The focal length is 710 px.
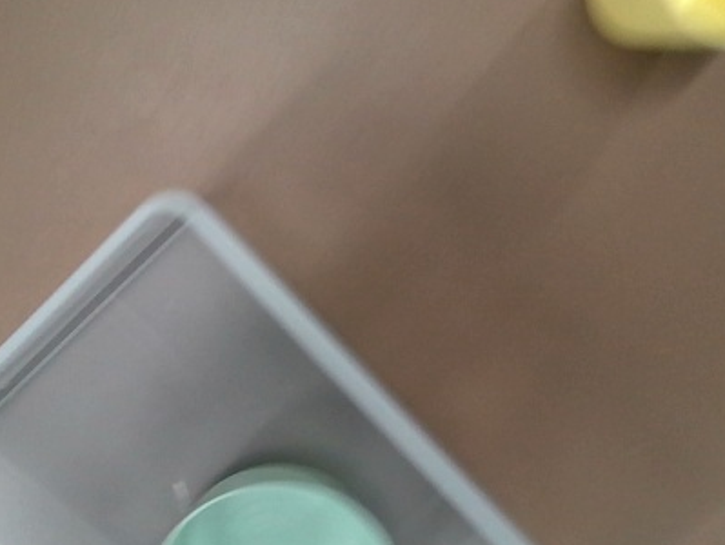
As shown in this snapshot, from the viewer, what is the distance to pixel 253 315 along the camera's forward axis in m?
0.358

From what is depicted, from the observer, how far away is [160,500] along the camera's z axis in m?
0.369

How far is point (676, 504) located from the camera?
1.347 feet

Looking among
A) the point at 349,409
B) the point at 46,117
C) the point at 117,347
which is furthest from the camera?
the point at 349,409

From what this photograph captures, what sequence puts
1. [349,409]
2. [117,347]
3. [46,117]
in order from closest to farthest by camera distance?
[46,117], [117,347], [349,409]

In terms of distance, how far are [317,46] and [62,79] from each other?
122 mm

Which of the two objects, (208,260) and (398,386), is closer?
(208,260)

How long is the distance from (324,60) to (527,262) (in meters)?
0.144

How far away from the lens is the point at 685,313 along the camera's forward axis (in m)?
0.390

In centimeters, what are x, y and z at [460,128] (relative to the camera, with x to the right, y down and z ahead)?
(4.7, -7.0, 35.7)

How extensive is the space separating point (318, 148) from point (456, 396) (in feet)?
0.492

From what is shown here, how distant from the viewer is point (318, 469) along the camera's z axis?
14.89 inches

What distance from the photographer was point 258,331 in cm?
35.9

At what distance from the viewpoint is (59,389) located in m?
0.350

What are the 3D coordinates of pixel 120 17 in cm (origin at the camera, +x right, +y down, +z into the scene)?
(-11.3, -11.9, 32.6)

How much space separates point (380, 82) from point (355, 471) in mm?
203

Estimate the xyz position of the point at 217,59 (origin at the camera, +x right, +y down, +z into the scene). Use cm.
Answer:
(-6.9, -10.1, 33.5)

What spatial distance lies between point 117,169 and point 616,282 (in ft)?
0.858

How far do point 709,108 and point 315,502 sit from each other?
286mm

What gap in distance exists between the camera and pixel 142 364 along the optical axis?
354 millimetres

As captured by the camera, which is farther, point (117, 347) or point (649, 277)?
point (649, 277)

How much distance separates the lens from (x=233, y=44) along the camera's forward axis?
1.100ft

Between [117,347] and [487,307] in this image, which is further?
[487,307]
